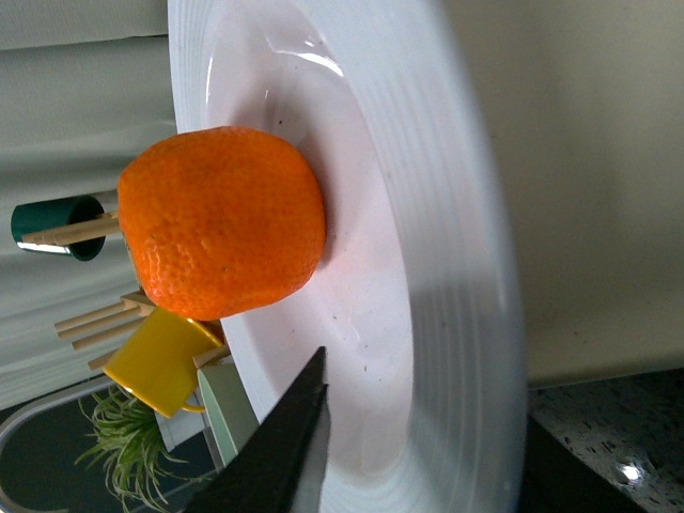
In the wrist camera image, what side-to-side and up-down translation aligns the tool tip with the orange, in m?
0.045 left and 0.015 up
Quick one: lateral offset from the jaws to the plate located at [392, 373], in m?
0.010 right
Give the up/down error between the gripper's forward axis and the plate located at [392, 373], measured in the wrist camera view. (Unit: m)
0.040 down
